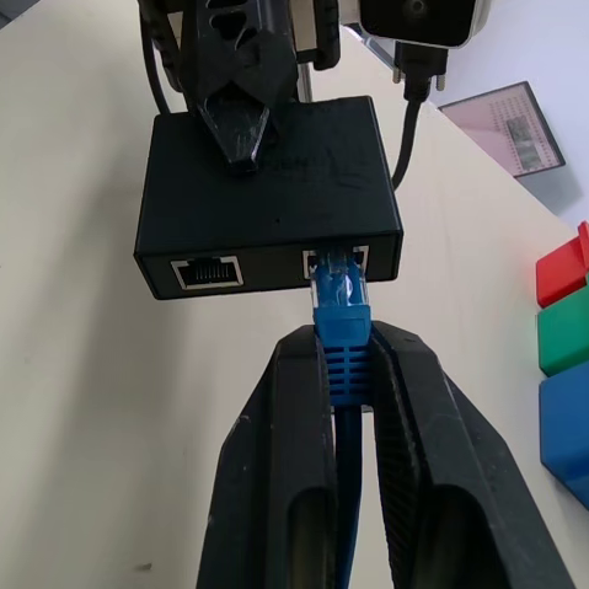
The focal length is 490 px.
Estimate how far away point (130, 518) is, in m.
0.18
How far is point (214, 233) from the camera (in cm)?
10.6
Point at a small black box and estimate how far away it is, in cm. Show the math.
Location: (219, 233)
Edges: (141, 208), (391, 187)
Size in pixels = sqrt((391 - 141)**2 + (208 - 187)**2) = 251 px
Physical size ~ 5.7 cm
Distance = focal length * physical size / size in pixels = 490 * 5.7 / 251 = 11.1 cm
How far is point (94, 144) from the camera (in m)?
0.27
